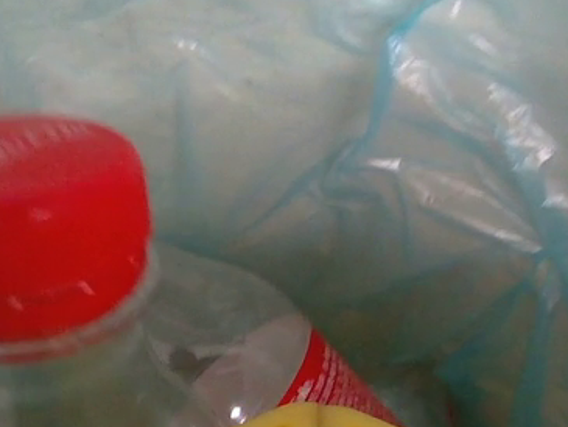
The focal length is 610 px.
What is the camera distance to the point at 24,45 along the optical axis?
0.131 meters

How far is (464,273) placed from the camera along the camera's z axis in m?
0.181

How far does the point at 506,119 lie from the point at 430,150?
0.081ft

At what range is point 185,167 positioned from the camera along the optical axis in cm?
17.4

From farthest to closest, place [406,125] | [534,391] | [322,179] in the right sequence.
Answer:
[534,391]
[322,179]
[406,125]

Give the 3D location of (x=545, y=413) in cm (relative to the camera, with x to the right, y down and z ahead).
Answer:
(8.9, 6.8, 20.3)

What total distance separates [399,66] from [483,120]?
0.88 inches

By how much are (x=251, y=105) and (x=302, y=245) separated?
6.7cm

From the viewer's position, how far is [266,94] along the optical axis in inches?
5.99

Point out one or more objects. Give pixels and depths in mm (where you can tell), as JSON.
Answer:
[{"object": "red-capped bottle", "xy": [13, 232]}, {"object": "teal liner", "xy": [478, 67], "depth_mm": 125}]

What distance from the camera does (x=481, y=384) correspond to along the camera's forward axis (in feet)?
0.746

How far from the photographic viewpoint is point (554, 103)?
11.8 centimetres

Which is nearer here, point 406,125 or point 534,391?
point 406,125

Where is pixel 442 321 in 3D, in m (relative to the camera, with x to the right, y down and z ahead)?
(0.055, 0.038, 0.211)

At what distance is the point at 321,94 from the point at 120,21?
0.160 feet

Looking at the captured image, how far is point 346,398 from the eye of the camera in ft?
0.484

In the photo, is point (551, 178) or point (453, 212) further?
point (453, 212)

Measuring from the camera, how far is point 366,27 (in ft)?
0.427
